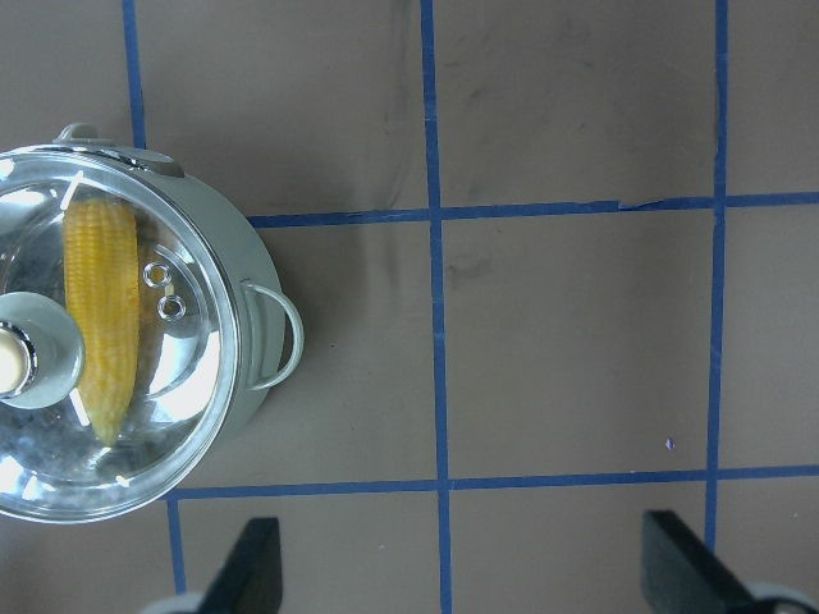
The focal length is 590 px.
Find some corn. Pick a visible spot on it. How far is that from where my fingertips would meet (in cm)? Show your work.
Where the fingertips would meet: at (457, 525), depth ≈ 16.0 cm
Corn: at (100, 262), depth ≈ 41.2 cm
Forward = object depth - fingertip depth = 41.2 - 16.0 = 25.2 cm
Right of the fingertips ≈ -23.2 cm
Down from the fingertips ≈ -8.8 cm
Total distance = √(forward² + right² + down²) = √(25.2² + (-23.2)² + (-8.8)²) = 35.4 cm
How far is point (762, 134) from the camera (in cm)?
48.7
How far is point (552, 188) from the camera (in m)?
0.494
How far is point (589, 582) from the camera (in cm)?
54.0
